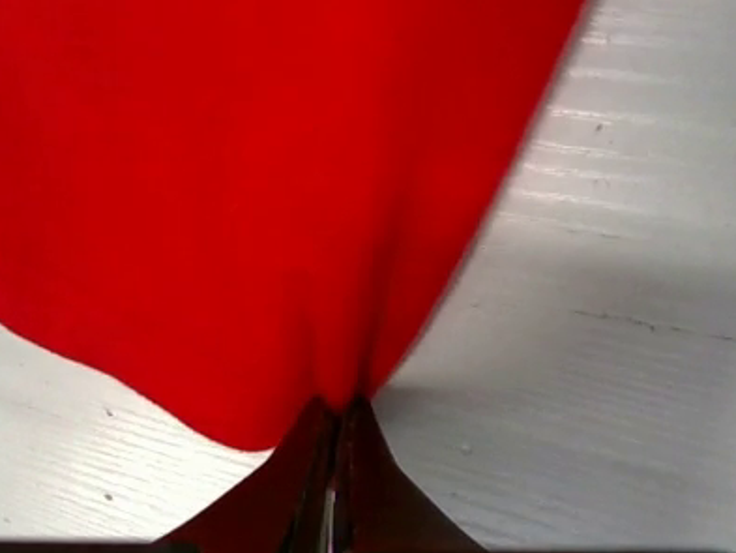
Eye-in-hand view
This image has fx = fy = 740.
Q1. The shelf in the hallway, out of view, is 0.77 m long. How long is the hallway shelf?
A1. The hallway shelf is 0.77 m long.

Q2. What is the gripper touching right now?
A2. The tips of the gripper are at the lower edge of a red piece of fabric.

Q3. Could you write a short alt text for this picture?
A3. Close-up of a gripper pinching bright red fabric above a pale, grained surface.

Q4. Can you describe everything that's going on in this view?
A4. A smooth, bright red piece of material fills the upper left and gathers into a fold near the bottom centre, where dark gripper fingers meet it. Beneath it is a whitish surface with fine grain lines, a few small dark specks and a soft shadow on the right.

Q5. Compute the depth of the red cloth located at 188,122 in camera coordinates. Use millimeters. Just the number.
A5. 128

